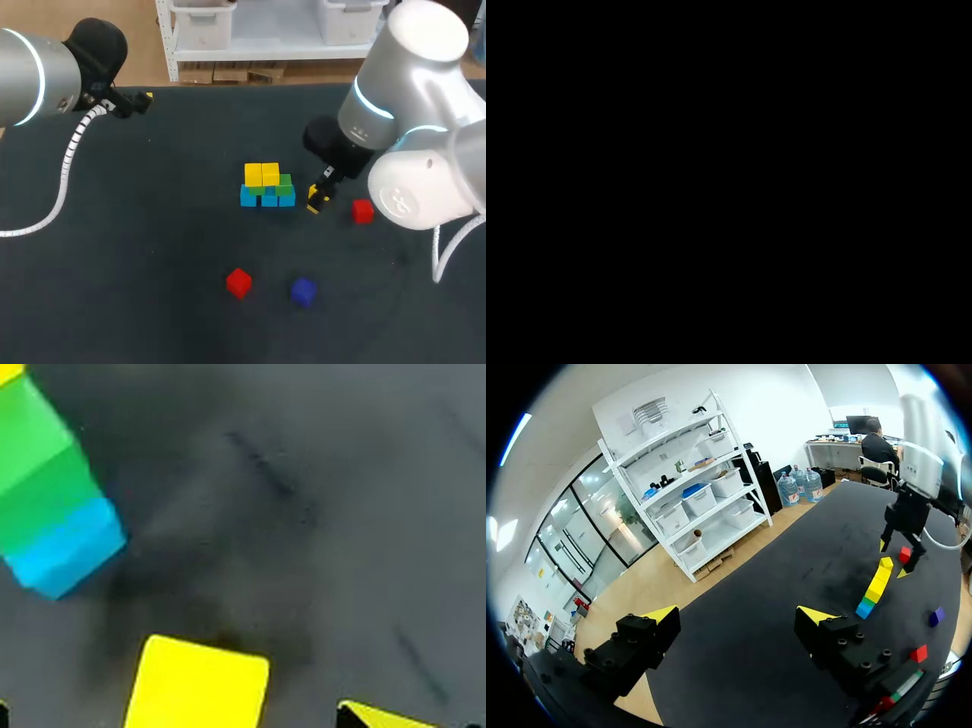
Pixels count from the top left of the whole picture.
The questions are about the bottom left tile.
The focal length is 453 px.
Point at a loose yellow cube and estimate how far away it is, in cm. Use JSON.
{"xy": [195, 710], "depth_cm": 10.0}
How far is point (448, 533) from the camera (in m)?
0.144
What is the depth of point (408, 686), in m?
0.130
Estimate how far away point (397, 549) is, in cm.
14.2
